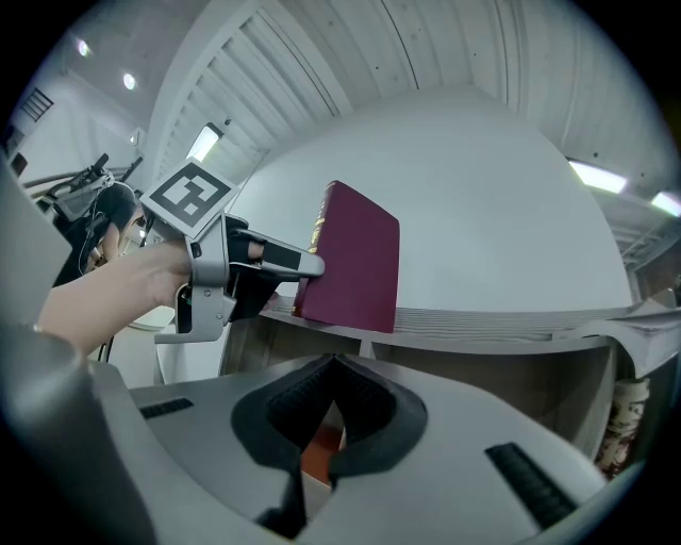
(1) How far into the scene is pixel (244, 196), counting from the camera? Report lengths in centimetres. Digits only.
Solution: 108.4
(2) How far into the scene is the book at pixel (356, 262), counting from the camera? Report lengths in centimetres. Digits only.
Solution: 22.9
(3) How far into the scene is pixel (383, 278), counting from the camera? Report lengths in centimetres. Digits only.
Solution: 25.1
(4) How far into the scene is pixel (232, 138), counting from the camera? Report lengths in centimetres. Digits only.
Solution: 123.2
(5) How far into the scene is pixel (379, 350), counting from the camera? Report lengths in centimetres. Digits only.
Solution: 18.9
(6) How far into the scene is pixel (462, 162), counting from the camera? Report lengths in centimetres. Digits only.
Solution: 35.4
